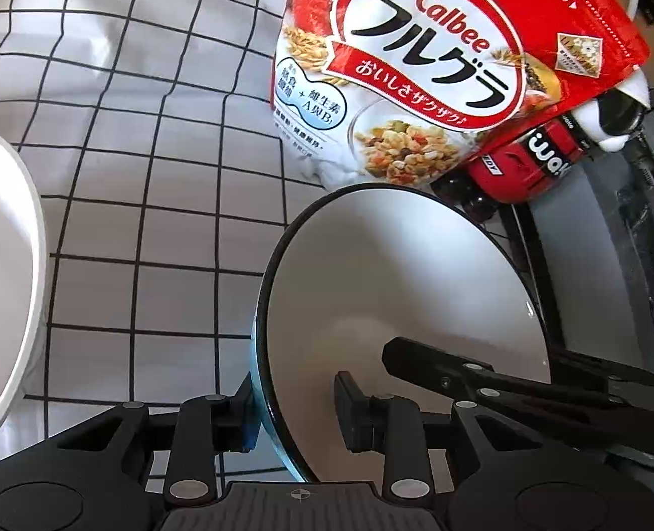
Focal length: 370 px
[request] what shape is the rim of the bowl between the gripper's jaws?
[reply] the rim is round.
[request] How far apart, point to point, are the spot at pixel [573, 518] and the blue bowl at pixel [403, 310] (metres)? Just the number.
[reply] 0.139
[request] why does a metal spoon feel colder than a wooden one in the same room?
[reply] metal conducts heat away from your hand faster than wood does.
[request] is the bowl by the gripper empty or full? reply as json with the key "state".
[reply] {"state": "empty"}
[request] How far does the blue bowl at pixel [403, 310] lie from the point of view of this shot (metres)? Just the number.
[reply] 0.181
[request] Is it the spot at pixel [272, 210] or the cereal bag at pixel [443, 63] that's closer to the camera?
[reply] cereal bag at pixel [443, 63]
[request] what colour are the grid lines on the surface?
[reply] black
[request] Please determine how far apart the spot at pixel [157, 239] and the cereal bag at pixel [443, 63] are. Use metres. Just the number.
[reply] 0.209
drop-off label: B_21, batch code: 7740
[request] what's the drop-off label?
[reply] the drop-off label is B_21.
